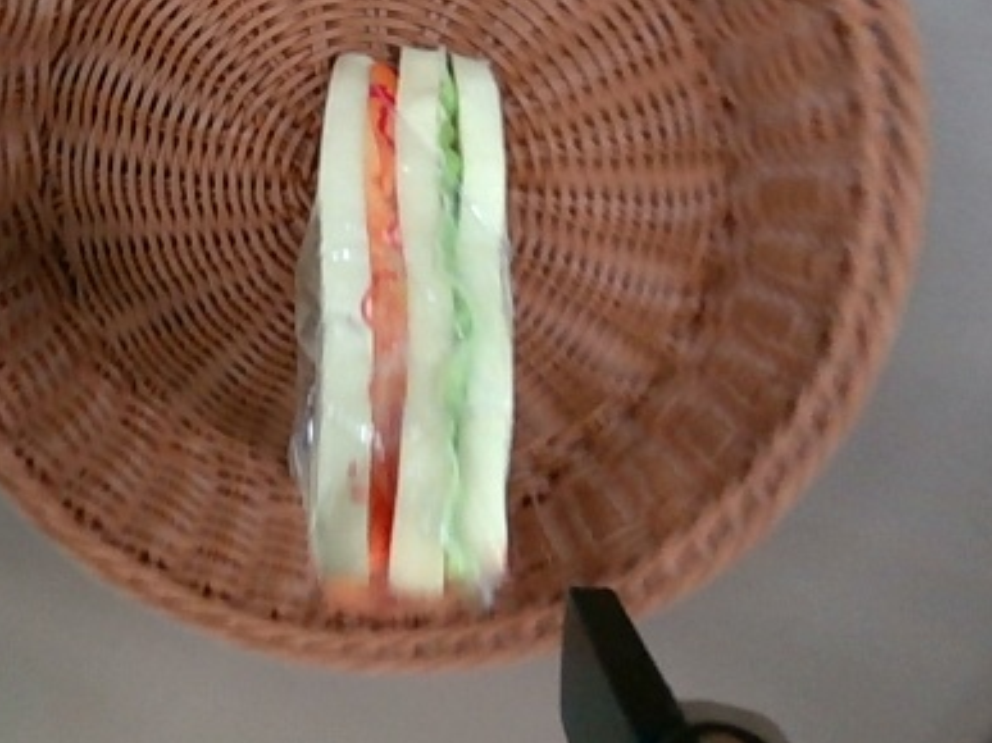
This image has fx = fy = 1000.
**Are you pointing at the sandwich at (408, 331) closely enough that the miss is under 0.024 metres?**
no

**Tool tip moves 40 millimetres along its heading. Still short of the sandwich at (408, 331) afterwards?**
yes

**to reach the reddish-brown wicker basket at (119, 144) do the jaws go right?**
no

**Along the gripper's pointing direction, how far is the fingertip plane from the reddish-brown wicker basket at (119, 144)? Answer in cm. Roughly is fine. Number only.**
17

